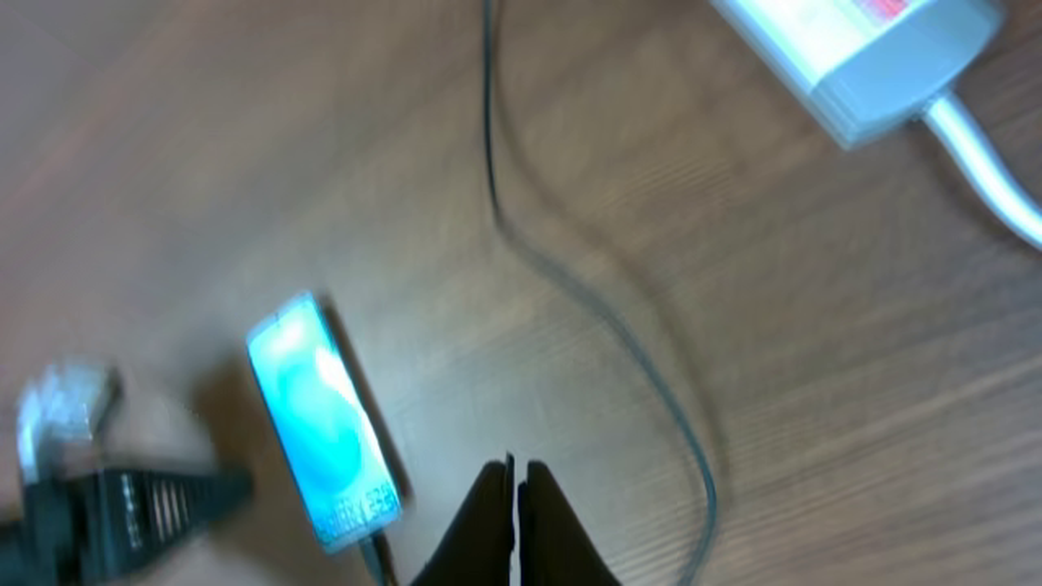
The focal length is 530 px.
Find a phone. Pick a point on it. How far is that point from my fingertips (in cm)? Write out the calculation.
Where the fingertips would meet: at (514, 485), depth ≈ 9.5 cm
Phone: at (305, 381), depth ≈ 33.8 cm
Forward = object depth − fingertip depth = 33.8 − 9.5 = 24.3 cm
Right of the fingertips ≈ -13.5 cm
Down from the fingertips ≈ 2.3 cm
Straight-line distance = √(forward² + right² + down²) = √(24.3² + (-13.5)² + 2.3²) = 27.9 cm
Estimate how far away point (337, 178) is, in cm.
35.0
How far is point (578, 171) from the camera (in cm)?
28.8
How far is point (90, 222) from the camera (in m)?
0.448
